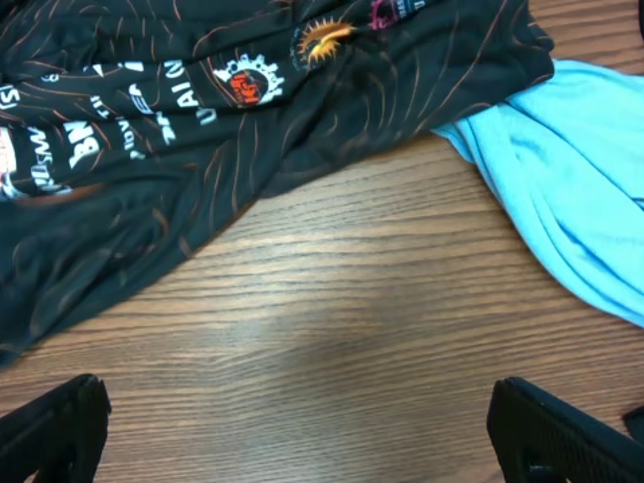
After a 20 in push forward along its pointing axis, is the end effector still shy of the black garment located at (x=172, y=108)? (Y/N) N
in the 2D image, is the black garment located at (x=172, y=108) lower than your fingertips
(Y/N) N
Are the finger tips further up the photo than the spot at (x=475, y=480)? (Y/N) Y
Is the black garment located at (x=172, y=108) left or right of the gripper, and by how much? left 3.3 in
